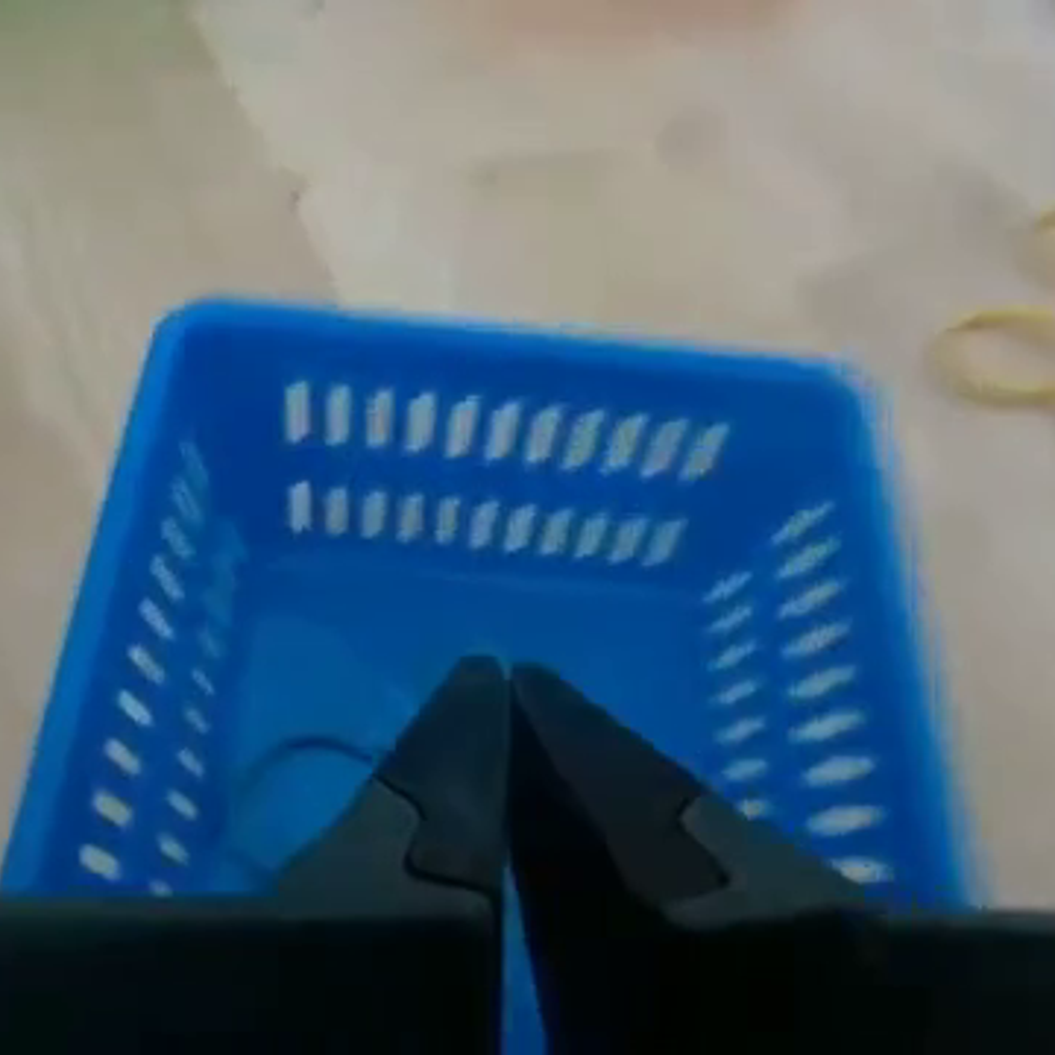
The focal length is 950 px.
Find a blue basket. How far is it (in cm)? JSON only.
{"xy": [414, 493], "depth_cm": 17.5}
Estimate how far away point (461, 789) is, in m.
0.072
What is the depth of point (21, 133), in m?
0.247
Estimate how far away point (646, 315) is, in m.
0.230
